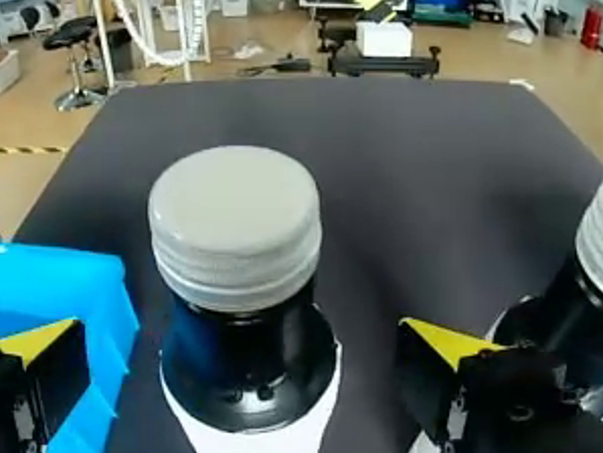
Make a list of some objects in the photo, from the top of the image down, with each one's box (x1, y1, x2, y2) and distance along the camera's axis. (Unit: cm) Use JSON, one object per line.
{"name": "red fire extinguisher", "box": [581, 6, 603, 51], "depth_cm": 301.3}
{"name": "black stool", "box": [42, 16, 105, 111], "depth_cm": 220.5}
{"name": "white storage box", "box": [356, 20, 413, 57], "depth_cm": 228.5}

